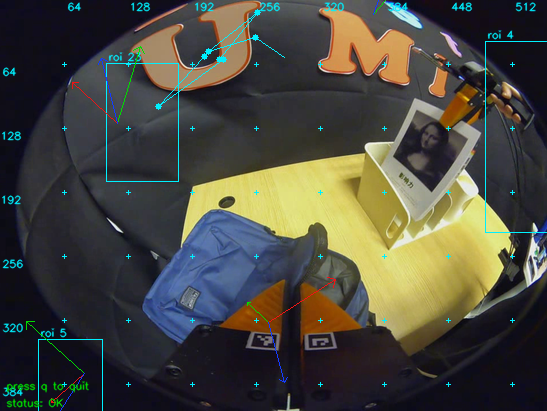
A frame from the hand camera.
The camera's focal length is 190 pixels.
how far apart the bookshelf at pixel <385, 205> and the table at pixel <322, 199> 213 mm
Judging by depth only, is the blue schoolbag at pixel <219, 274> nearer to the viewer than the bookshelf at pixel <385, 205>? yes
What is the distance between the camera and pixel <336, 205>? 541 mm
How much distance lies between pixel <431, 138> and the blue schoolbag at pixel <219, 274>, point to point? 510 mm
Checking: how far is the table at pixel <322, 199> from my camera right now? 567 mm
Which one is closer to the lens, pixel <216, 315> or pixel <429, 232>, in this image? pixel <216, 315>
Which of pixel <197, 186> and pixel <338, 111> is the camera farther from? pixel <197, 186>
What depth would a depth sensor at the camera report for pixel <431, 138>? 233 mm
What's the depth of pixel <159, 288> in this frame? 279 mm
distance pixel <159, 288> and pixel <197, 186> 498 mm
